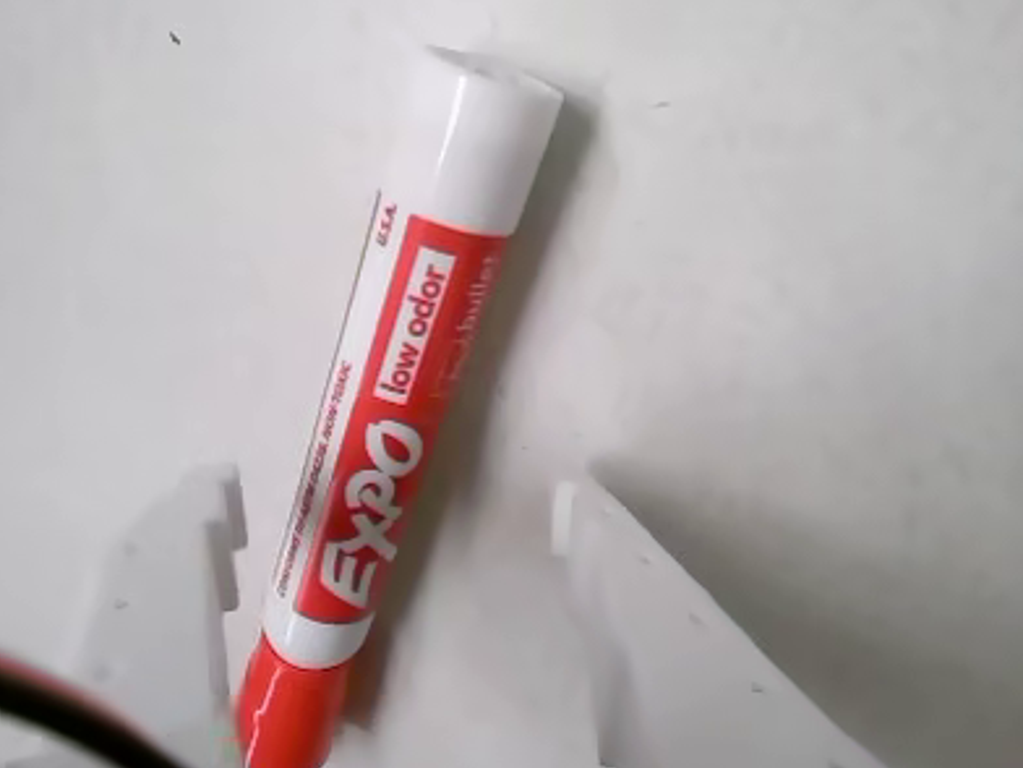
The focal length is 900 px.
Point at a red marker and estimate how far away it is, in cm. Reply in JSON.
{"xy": [481, 118], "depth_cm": 10.8}
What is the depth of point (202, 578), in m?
0.099
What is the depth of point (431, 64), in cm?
10.9
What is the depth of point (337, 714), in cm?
15.5
